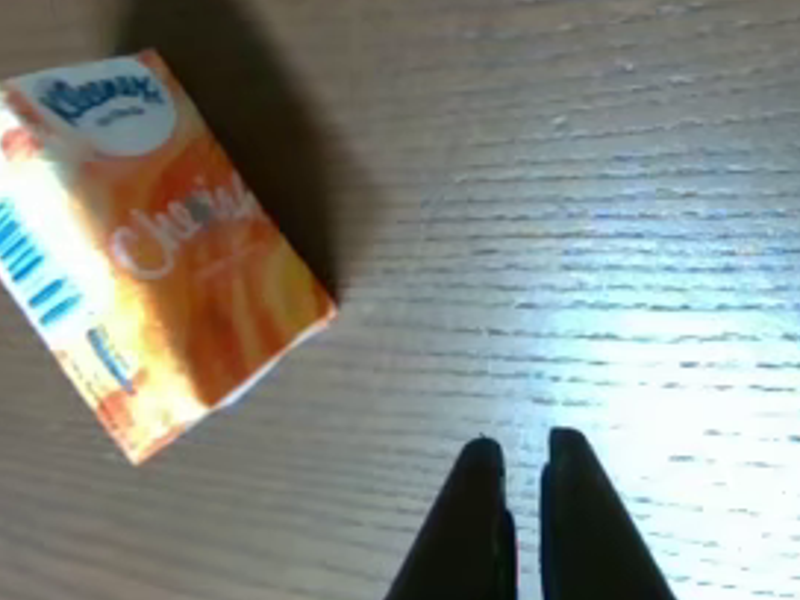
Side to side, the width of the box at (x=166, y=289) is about 5.0 centimeters.
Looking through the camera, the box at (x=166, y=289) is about 17.5 centimeters away.
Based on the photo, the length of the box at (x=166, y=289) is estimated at 7.0 centimeters.
